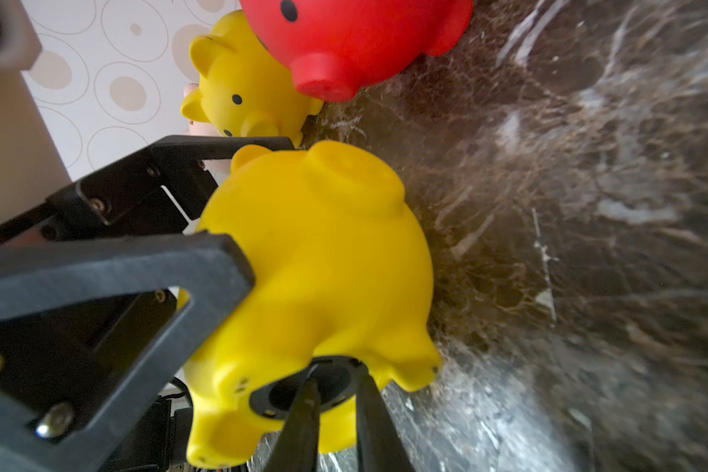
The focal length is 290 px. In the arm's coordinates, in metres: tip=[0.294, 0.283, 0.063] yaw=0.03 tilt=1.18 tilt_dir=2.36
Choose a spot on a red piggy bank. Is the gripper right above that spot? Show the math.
Red piggy bank: at (346, 28)
Going straight down, the gripper lands at: (339, 390)
Gap right in the image ≈ 0.018 m
Gap up in the image ≈ 0.123 m
Image right, in the arm's axes = (cos(yaw), sin(yaw)) = (cos(0.03), sin(0.03)) = (1.000, 0.030)
Image up, in the arm's axes = (-sin(yaw), cos(yaw)) = (-0.030, 1.000)
Move = gap right × image right + gap up × image up = 0.018 × (1.000, 0.030) + 0.123 × (-0.030, 1.000) = (0.014, 0.124) m
Target = tip + move = (0.294, 0.283) + (0.014, 0.124) = (0.308, 0.407) m
Distance to move = √(0.014² + 0.124²) = 0.125 m
Lined up (within 0.02 m)? 0.125 ≥ 0.02, so no
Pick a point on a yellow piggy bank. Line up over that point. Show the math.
Yellow piggy bank: at (247, 97)
Going straight down, the gripper lands at: (339, 390)
Gap right in the image ≈ -0.107 m
Gap up in the image ≈ 0.173 m
Image right, in the arm's axes = (cos(yaw), sin(yaw)) = (cos(0.03), sin(0.03)) = (1.000, 0.030)
Image up, in the arm's axes = (-sin(yaw), cos(yaw)) = (-0.030, 1.000)
Move = gap right × image right + gap up × image up = -0.107 × (1.000, 0.030) + 0.173 × (-0.030, 1.000) = (-0.112, 0.170) m
Target = tip + move = (0.294, 0.283) + (-0.112, 0.170) = (0.182, 0.453) m
Distance to move = √((-0.112)² + 0.170²) = 0.204 m
Lined up to begin with (within 0.02 m)? 0.204 ≥ 0.02, so no
